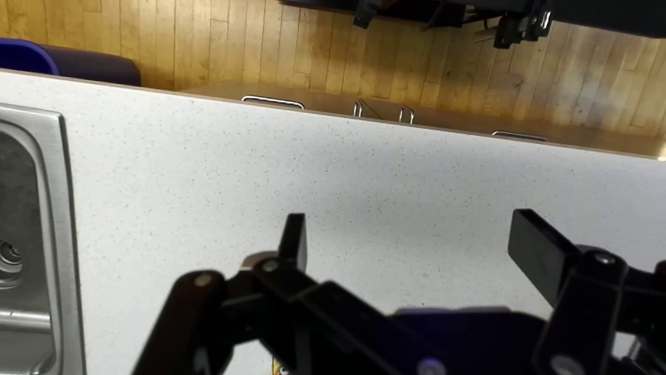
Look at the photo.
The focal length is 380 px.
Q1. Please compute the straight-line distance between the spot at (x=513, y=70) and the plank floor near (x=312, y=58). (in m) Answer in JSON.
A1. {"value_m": 0.712}

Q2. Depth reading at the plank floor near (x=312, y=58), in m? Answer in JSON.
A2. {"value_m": 1.313}

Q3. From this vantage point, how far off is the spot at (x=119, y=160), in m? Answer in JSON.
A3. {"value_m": 0.529}

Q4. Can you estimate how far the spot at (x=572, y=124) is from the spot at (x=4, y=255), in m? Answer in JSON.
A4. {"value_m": 1.703}

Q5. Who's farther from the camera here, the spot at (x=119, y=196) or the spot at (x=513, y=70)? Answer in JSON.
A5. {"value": "spot at (x=513, y=70)"}

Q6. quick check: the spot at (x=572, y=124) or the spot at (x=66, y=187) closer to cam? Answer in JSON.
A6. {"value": "spot at (x=66, y=187)"}

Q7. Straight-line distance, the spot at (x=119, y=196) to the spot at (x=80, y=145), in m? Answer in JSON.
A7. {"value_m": 0.084}

